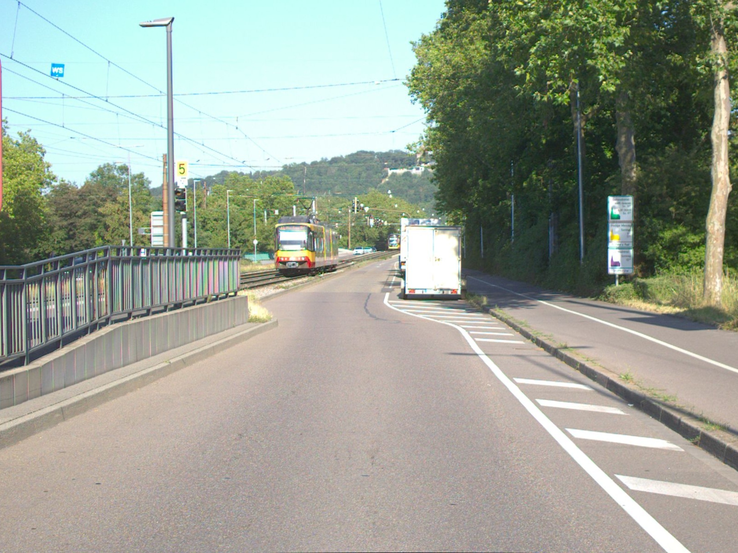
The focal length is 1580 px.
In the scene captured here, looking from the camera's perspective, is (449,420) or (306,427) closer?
(306,427)

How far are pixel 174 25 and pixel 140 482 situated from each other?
629 inches

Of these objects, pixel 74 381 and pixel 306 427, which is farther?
pixel 74 381

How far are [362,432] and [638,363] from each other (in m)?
8.08

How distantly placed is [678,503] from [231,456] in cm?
365

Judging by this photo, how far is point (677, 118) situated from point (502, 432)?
128 feet

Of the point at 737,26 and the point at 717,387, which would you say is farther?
the point at 737,26

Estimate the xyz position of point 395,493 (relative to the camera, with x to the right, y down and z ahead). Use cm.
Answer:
(17, 142, 1039)

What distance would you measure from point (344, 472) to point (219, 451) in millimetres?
1525

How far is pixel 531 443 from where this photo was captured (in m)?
13.2

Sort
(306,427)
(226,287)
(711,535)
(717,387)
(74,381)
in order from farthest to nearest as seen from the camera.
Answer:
1. (226,287)
2. (717,387)
3. (74,381)
4. (306,427)
5. (711,535)

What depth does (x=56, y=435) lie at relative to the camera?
1337 cm

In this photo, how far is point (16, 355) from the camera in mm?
14602

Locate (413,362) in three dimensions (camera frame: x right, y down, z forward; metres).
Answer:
(0.66, 1.25, 23.12)

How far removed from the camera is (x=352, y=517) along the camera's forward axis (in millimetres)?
9369

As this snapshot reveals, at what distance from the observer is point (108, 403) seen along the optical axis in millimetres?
15726

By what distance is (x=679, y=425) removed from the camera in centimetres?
1471

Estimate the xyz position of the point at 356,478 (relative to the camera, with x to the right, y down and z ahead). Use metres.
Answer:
(-0.08, 1.39, 10.96)

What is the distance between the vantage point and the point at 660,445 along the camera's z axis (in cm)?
1312

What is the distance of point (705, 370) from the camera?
19977mm

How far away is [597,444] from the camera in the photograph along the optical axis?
42.8 feet

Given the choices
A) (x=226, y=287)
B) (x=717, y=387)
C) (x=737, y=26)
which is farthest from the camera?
(x=737, y=26)

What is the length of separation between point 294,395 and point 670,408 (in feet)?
14.0
